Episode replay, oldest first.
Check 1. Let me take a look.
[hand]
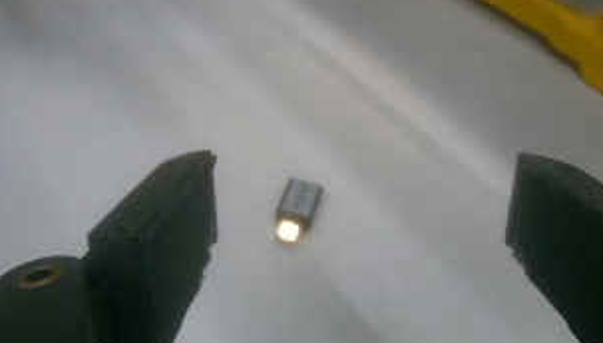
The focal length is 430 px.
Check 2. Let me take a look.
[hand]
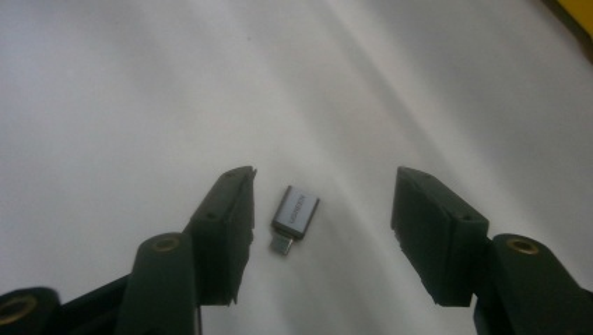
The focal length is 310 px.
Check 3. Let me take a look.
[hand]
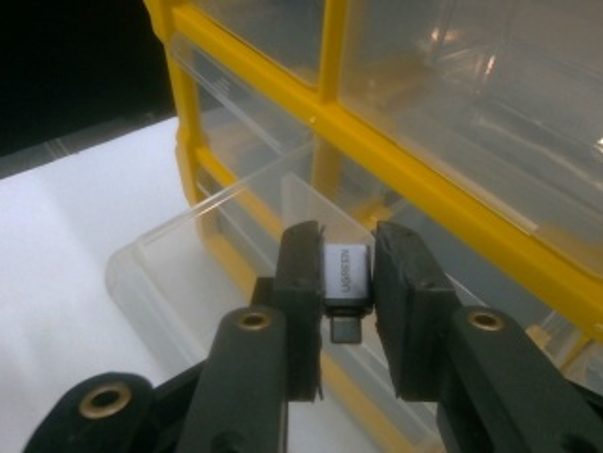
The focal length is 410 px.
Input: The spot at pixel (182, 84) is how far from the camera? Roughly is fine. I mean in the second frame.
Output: roughly 6 inches
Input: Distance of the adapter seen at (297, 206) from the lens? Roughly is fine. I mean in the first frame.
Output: roughly 7 inches
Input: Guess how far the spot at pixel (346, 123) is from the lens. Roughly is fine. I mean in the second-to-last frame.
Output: roughly 6 inches
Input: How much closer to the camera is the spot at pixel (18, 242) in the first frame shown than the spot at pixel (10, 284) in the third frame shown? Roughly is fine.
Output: 7 inches
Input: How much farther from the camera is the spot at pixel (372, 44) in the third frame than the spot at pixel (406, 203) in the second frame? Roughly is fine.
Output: 2 inches
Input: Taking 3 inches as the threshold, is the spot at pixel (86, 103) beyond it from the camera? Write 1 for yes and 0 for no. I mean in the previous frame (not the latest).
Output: 1
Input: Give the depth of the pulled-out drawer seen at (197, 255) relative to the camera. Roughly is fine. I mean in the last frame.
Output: roughly 15 inches
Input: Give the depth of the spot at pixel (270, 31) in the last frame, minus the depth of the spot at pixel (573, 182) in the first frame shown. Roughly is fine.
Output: 4 inches
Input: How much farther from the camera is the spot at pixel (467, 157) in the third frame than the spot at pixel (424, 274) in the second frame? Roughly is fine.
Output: 2 inches
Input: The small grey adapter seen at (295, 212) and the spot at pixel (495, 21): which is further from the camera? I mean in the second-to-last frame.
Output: the spot at pixel (495, 21)
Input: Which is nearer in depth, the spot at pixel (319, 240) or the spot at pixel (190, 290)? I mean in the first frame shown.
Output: the spot at pixel (190, 290)
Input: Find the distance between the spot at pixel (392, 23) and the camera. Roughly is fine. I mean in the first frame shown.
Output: roughly 10 inches
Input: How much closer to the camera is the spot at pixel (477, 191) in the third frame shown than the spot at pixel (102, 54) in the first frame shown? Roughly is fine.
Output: 4 inches
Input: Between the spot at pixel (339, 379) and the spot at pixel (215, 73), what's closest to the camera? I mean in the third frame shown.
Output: the spot at pixel (215, 73)
